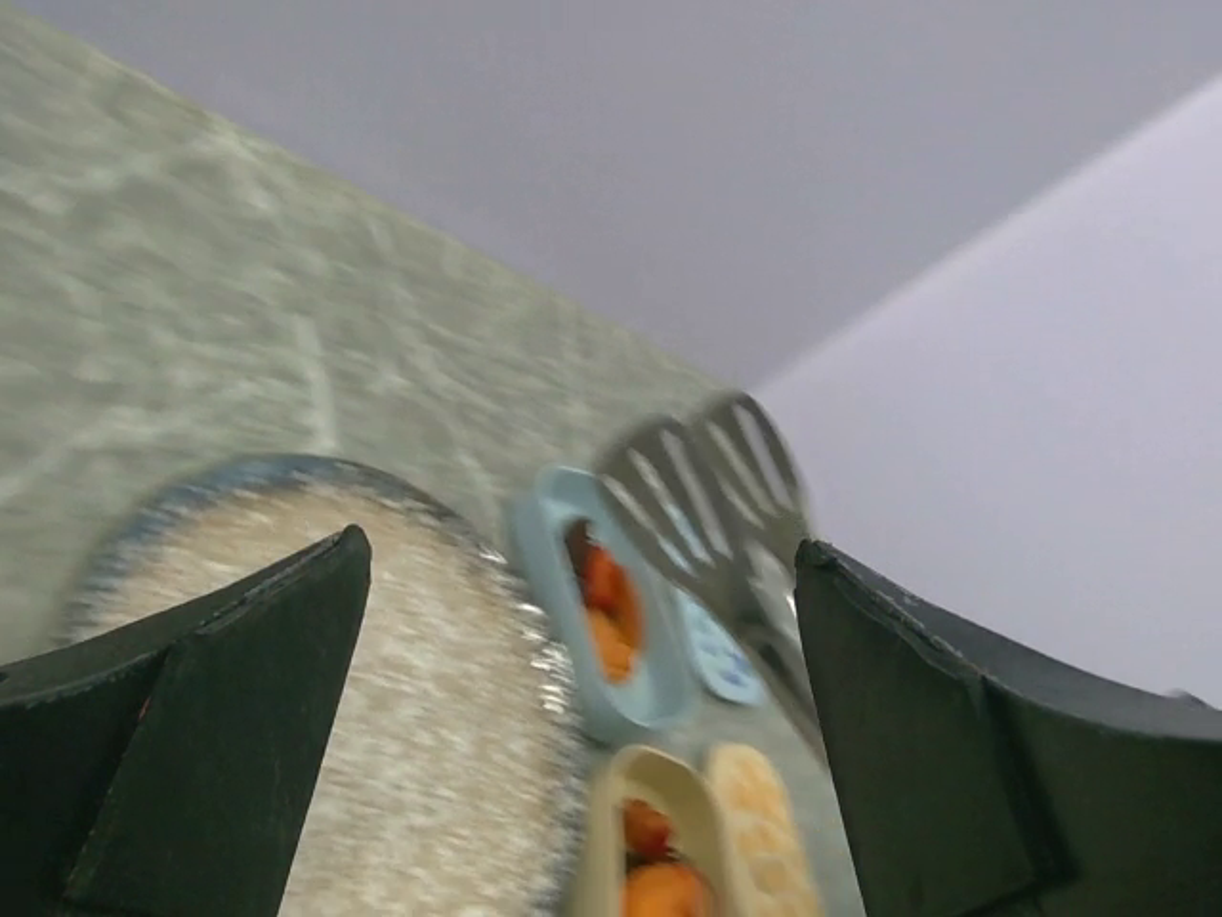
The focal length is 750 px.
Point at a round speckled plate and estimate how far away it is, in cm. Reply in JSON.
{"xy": [447, 810], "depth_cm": 36.6}
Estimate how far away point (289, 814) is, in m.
0.115
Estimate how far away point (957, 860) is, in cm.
7.9
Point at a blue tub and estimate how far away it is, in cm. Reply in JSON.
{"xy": [655, 698], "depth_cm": 54.7}
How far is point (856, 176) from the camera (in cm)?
76.7
